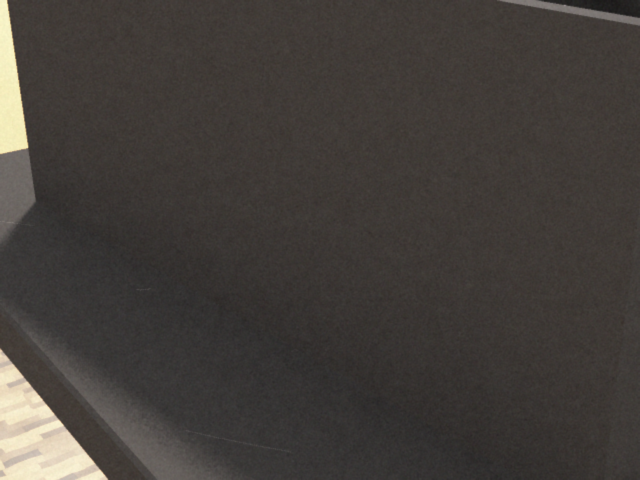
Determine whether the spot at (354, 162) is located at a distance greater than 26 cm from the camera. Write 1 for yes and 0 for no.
1

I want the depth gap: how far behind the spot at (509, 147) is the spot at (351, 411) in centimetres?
~8.1 cm.

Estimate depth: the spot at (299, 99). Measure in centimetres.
~39.8 cm.

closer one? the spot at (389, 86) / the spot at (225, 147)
The spot at (389, 86).

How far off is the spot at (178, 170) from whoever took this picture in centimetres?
~48.1 cm.

